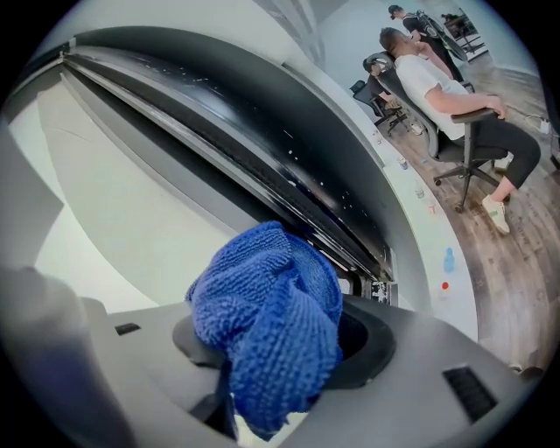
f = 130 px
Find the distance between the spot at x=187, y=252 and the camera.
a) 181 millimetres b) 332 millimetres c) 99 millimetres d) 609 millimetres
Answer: c
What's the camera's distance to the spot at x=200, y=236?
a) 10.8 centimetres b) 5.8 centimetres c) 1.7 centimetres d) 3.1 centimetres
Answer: a
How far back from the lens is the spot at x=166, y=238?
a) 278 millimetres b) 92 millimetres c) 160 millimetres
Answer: b
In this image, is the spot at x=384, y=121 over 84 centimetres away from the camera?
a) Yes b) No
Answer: a
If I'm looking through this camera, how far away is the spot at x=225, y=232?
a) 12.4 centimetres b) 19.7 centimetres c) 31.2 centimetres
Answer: a
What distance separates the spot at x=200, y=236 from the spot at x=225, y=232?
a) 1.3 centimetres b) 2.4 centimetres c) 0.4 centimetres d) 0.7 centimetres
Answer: b
